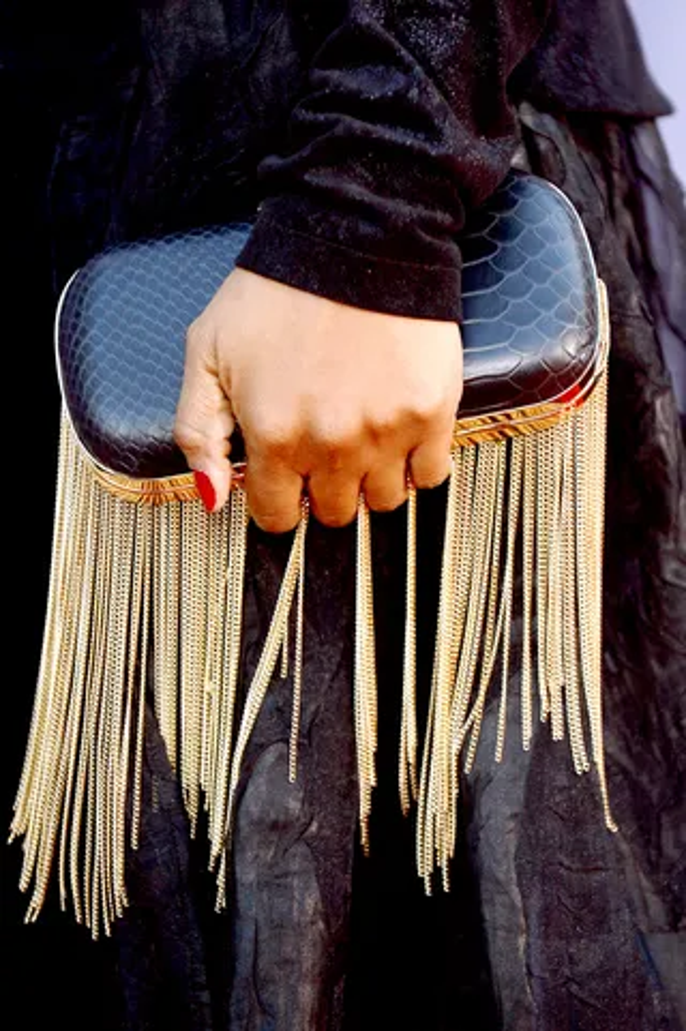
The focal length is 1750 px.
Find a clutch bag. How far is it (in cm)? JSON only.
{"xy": [194, 558], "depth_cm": 60.8}
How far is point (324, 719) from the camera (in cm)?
62.3
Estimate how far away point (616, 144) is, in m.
0.65
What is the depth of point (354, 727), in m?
0.63
